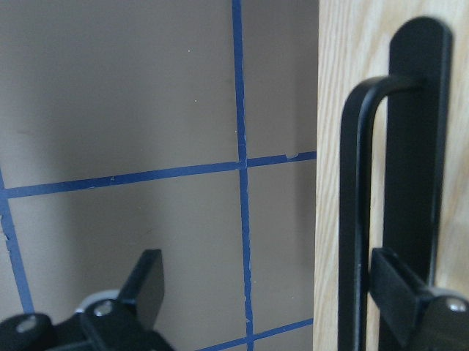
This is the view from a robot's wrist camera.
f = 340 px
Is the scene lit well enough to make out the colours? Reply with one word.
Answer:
Yes
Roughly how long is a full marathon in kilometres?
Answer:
A full marathon is about 42 kilometres long.
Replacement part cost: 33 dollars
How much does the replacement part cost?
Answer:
The replacement part costs 33 dollars.
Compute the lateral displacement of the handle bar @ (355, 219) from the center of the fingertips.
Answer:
1.4 inches to the right.
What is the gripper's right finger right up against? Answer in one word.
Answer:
Handle
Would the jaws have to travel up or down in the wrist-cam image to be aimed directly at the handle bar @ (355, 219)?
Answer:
Up.
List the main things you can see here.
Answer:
Black handle, pale wooden panel, grey surface with blue lines, gripper fingers
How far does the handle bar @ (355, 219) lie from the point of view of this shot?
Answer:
5.5 inches.
